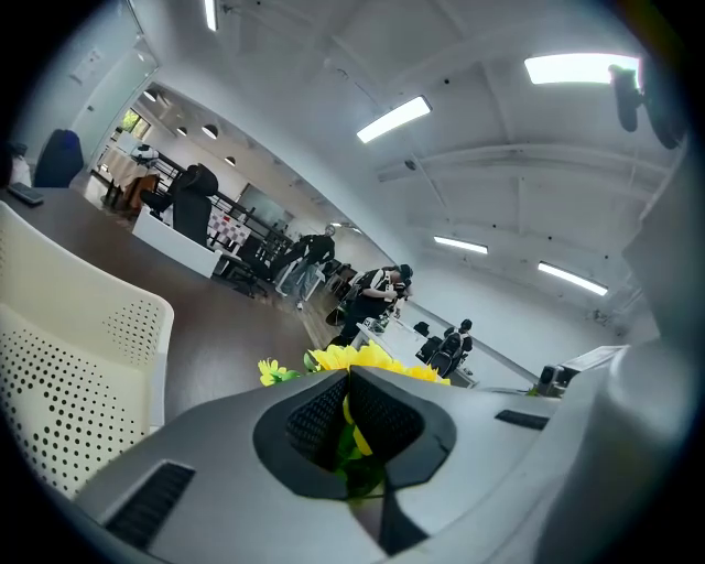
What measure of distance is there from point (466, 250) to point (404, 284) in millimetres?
3068

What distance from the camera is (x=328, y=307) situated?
14.044ft

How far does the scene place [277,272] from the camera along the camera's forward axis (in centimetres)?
238.7

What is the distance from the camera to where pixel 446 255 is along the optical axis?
429.4 cm

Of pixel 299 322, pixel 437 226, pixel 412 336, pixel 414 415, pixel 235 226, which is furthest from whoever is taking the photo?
pixel 437 226

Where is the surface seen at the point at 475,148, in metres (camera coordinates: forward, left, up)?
(1.562, -1.644, 1.787)

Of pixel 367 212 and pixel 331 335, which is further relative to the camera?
pixel 367 212

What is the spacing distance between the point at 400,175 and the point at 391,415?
3.73 metres

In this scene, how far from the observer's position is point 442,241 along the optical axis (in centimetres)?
322.9

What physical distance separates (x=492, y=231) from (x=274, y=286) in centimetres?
448.4

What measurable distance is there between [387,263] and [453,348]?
3.09m

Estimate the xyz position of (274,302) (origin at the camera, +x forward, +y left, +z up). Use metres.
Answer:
(2.524, 1.255, -0.346)

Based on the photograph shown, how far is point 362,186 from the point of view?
3437 millimetres

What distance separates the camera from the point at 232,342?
1.126ft

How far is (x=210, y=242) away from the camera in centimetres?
242.0

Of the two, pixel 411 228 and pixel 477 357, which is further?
pixel 411 228

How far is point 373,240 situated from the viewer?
13.364 ft

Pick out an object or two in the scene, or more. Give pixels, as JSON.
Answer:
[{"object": "basket", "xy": [66, 375]}]
